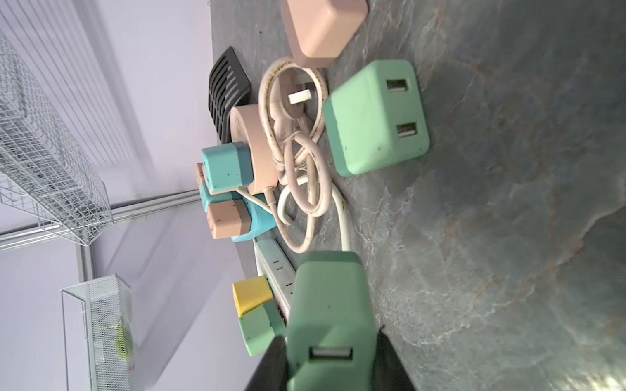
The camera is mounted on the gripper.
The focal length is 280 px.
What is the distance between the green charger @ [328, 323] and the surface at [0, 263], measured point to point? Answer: Roughly 102.9cm
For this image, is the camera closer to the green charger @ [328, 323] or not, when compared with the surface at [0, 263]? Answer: Yes
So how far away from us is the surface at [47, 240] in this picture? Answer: Roughly 76.5cm
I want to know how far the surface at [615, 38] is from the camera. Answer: Roughly 6.7cm
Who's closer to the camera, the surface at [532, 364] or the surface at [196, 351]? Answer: The surface at [532, 364]
